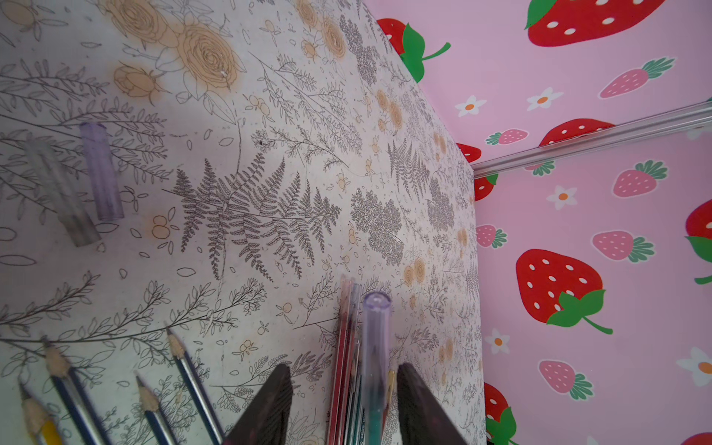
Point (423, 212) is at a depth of 43 centimeters.
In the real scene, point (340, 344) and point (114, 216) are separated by 20 centimeters, point to point.
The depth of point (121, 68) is 14 centimeters.
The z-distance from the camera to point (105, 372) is 12 centimeters.
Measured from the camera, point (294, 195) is 22 centimeters away.
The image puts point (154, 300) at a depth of 14 centimeters.
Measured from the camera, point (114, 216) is 13 centimeters away.
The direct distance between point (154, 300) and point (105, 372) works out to 3 centimeters.
